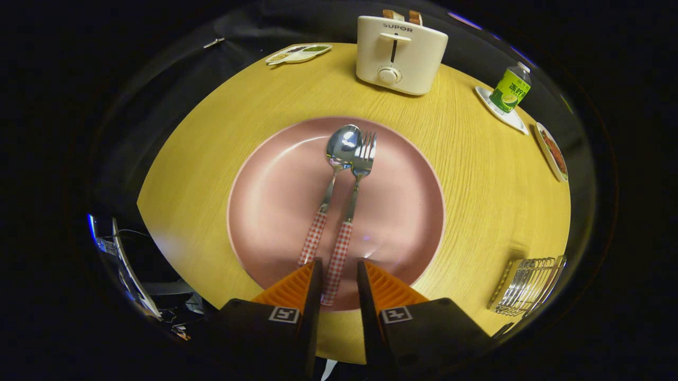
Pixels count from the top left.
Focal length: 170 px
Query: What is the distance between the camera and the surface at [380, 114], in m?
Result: 0.22
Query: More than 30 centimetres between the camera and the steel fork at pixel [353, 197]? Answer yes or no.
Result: No
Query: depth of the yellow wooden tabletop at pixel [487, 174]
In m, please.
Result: 0.18
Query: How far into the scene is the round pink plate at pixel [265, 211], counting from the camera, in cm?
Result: 17
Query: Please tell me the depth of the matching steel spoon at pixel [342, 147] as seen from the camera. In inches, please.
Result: 7
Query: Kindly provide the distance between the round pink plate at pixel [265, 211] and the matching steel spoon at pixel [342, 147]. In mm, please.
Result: 115
